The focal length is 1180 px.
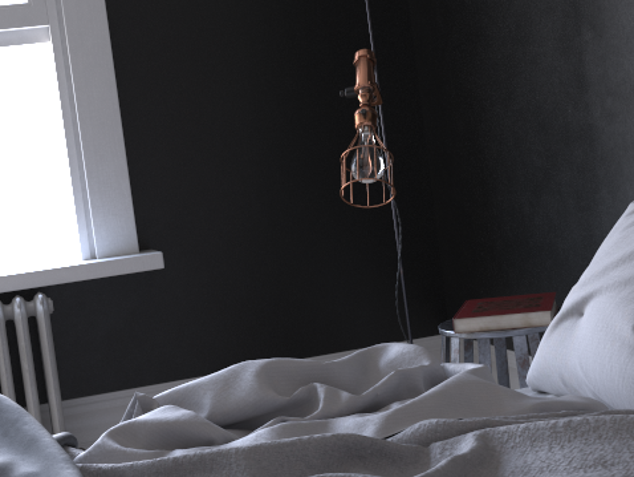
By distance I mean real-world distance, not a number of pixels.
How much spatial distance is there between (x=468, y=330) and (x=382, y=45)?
7.61 ft

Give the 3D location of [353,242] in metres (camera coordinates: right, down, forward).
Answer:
(0.16, 0.02, 5.34)

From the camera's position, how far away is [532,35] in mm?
4282

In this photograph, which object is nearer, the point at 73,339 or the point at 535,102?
the point at 535,102

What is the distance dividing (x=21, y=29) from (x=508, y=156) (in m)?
2.07

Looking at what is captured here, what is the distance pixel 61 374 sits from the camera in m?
5.00

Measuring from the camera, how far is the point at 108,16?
5000 mm

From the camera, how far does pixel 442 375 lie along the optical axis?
2.44 meters

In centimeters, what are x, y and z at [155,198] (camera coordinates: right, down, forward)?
(-70, -17, 508)

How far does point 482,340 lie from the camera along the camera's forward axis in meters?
3.32

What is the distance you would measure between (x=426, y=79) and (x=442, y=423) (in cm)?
346

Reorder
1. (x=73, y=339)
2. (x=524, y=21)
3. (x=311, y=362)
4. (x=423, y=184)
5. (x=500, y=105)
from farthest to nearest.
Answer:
(x=423, y=184)
(x=73, y=339)
(x=500, y=105)
(x=524, y=21)
(x=311, y=362)

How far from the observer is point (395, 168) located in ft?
17.7

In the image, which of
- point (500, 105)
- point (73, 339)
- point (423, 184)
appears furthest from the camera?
point (423, 184)

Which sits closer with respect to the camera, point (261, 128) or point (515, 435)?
point (515, 435)

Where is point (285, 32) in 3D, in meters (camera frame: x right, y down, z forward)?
(-0.14, -0.92, 5.22)

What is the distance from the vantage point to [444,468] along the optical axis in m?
1.80

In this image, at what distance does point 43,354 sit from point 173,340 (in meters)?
0.68

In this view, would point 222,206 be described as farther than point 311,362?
Yes

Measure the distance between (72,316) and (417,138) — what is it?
1749 mm

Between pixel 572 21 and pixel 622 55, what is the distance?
0.32 metres

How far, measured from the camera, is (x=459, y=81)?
496 centimetres

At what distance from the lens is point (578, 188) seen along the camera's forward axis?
4124 mm
